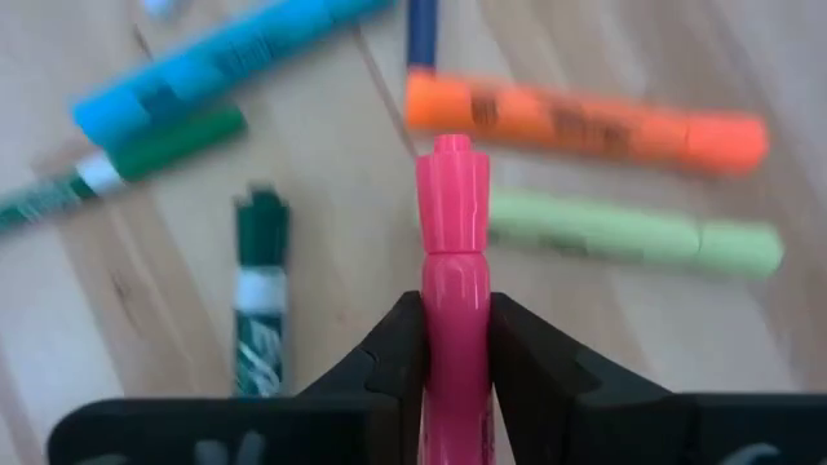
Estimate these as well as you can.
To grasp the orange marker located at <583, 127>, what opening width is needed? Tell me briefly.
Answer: About 2.0 cm across.
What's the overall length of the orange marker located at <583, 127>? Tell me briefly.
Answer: Looks like 12.0 cm.
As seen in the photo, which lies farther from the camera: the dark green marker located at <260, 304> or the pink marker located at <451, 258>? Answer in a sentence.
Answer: The dark green marker, it's more distant.
